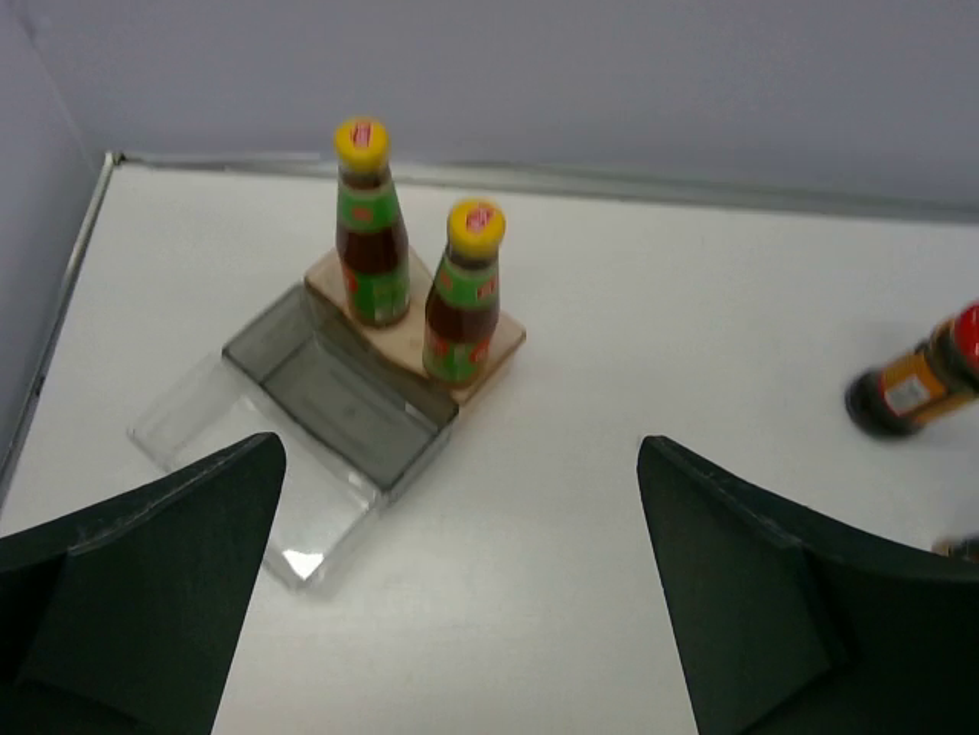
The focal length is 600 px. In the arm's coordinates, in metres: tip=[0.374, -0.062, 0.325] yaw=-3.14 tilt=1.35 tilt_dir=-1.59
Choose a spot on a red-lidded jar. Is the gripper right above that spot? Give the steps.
Red-lidded jar: pixel (918, 380)
Spot straight below the gripper: (426, 595)
Error right in the picture: about 0.362 m
Error up in the picture: about 0.149 m
Picture right, in the arm's axes = (cos(yaw), sin(yaw)) = (cos(-3.14), sin(-3.14)) = (-1.000, -0.002)
Picture up, in the arm's axes = (-sin(yaw), cos(yaw)) = (0.002, -1.000)
Move = error right * picture right + error up * picture up = 0.362 * (-1.000, -0.002) + 0.149 * (0.002, -1.000) = (-0.362, -0.150) m
Goal = tip + move = (0.374, -0.062) + (-0.362, -0.150) = (0.012, -0.212) m
Distance to move = sqrt((-0.362)^2 + (-0.150)^2) = 0.392 m
Lined up (within 0.02 m)? 0.392 >= 0.02, so no
